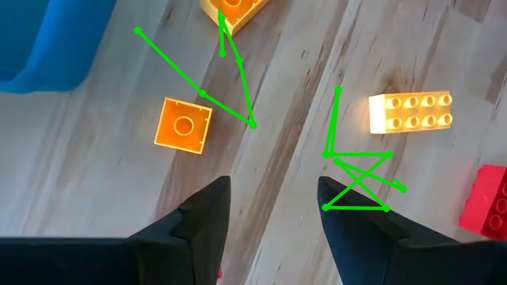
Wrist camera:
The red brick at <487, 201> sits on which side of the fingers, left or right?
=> right
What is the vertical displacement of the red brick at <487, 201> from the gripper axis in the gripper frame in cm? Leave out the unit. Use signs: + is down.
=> +7.0
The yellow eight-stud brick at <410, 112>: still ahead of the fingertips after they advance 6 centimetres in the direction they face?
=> yes
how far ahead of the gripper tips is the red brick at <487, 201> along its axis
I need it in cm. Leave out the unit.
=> 10.1
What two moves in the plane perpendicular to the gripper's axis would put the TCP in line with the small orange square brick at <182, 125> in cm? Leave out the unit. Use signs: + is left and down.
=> +6.0, -0.8
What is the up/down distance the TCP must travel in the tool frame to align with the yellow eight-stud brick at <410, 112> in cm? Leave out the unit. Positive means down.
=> -0.9
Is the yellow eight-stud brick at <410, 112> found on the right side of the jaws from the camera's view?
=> yes
